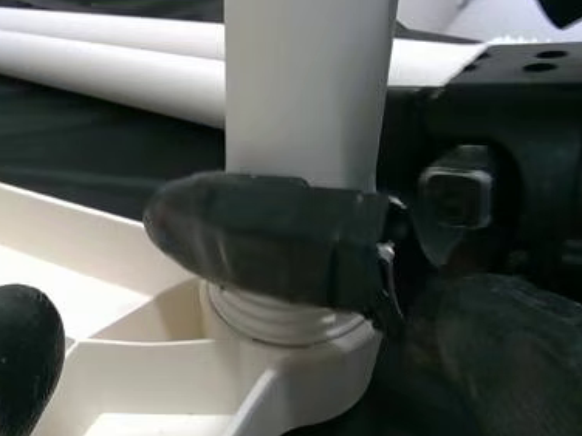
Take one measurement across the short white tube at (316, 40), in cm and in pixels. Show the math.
True span ≈ 3.4 cm
Edges: (227, 39), (390, 41)
Apparent span = √((390 − 227)² + (41 − 39)²) = 163 px
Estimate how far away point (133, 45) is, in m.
0.359
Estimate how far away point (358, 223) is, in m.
0.117
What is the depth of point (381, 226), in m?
0.117
